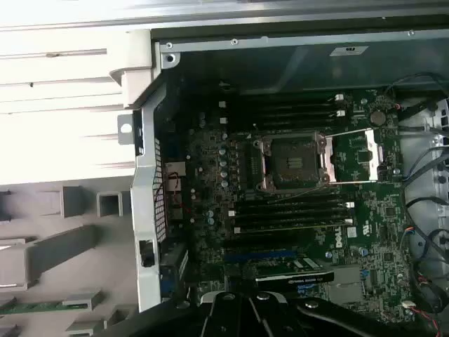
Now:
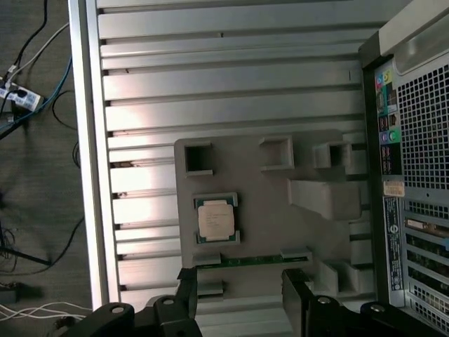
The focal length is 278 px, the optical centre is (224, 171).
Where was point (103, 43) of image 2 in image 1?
out of view
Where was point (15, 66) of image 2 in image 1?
out of view
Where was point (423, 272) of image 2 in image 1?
hidden
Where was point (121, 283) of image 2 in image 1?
out of view
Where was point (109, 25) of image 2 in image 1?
out of view
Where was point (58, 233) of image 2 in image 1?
out of view
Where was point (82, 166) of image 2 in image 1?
out of view
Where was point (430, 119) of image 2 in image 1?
hidden
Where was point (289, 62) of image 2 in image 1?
[90, 112]
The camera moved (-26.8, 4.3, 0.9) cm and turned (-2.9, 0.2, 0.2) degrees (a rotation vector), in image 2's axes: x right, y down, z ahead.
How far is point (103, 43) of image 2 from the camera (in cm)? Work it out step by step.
Match in image 1: out of view, so can't triangulate
Estimated depth ≈ 35.3 cm
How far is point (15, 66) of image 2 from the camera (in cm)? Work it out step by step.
Match in image 1: out of view, so can't triangulate
Estimated depth ≈ 113.9 cm
